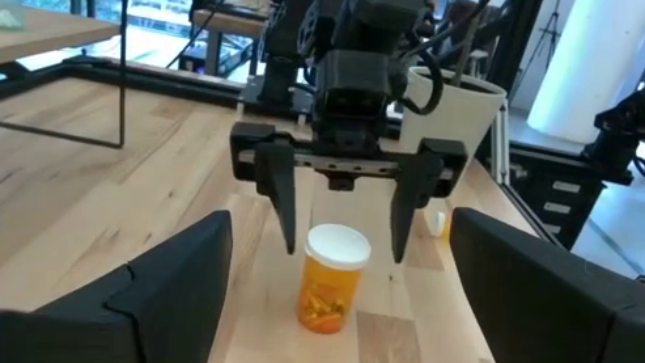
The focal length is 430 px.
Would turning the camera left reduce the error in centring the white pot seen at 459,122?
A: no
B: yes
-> A
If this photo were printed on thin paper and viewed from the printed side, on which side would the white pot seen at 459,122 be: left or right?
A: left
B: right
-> B
